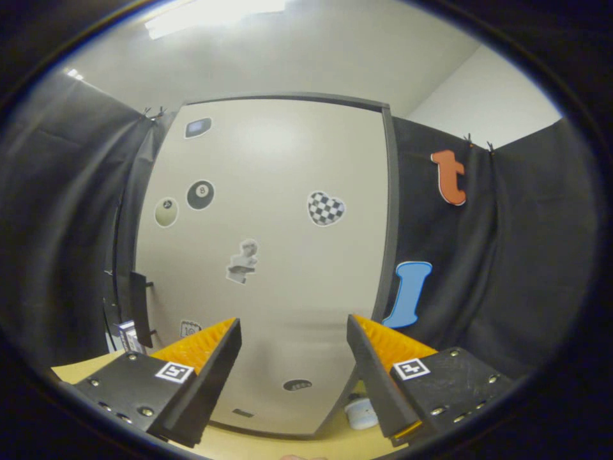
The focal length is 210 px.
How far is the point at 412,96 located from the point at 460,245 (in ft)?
5.08

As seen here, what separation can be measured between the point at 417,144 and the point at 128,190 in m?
1.09

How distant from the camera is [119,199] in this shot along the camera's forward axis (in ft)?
1.85

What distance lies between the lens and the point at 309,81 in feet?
3.89

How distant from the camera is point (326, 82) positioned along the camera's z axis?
47.02 inches

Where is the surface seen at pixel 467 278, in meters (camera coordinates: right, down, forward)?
(0.554, 0.180, 0.543)

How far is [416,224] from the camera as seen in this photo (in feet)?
1.94

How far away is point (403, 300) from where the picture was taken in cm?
57.8

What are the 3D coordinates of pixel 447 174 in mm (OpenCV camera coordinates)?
(503, -232, 596)

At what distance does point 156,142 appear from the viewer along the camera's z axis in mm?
675

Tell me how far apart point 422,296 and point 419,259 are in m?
0.15

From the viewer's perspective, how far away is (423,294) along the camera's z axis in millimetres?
589

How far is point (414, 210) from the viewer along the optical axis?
0.59 m

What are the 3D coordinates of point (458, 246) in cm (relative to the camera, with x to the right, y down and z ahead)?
(52.5, 6.0, 58.4)

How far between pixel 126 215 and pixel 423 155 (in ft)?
3.62

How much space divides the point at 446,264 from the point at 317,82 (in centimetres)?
157.5

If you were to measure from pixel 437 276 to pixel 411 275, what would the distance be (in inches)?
4.54

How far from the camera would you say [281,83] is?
46.58 inches
